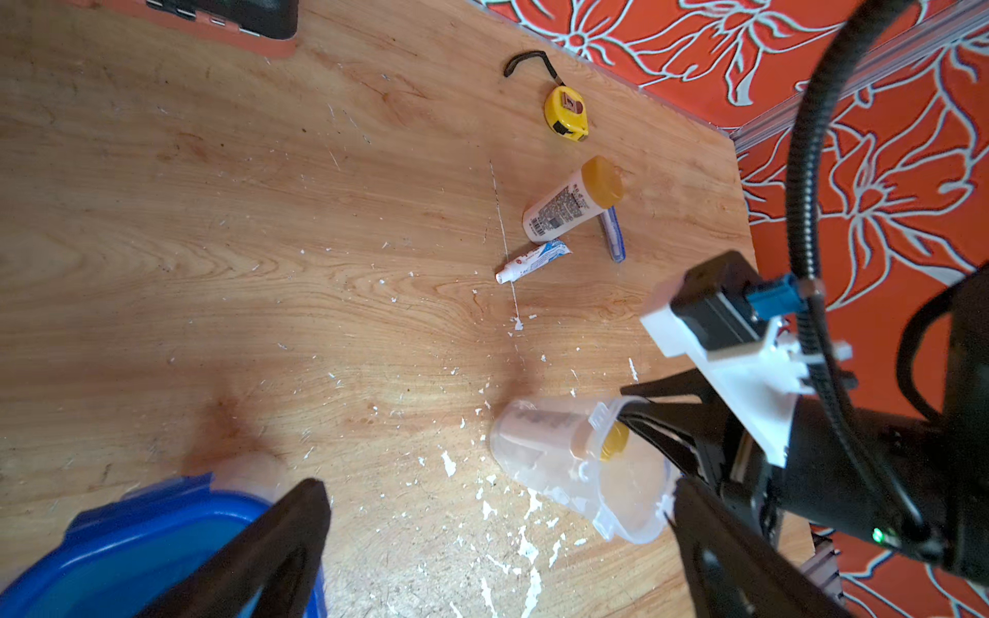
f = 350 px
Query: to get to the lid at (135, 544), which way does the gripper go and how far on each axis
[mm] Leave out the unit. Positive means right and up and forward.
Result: -112, -22, +1
